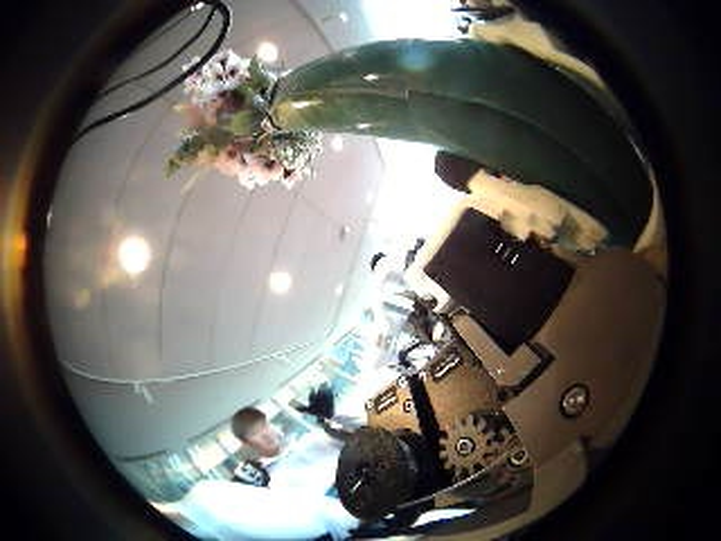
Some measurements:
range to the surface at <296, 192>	2.01 m
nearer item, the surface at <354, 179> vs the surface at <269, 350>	The surface at <269, 350>
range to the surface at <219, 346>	1.38 m
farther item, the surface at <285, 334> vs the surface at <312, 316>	The surface at <312, 316>
